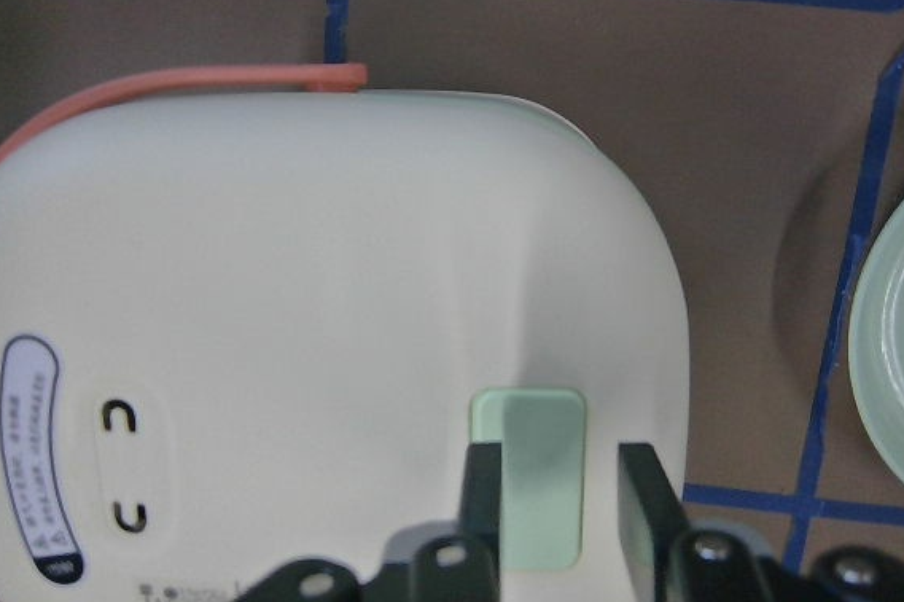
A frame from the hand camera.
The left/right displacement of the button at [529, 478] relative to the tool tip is 0.3 inches left.
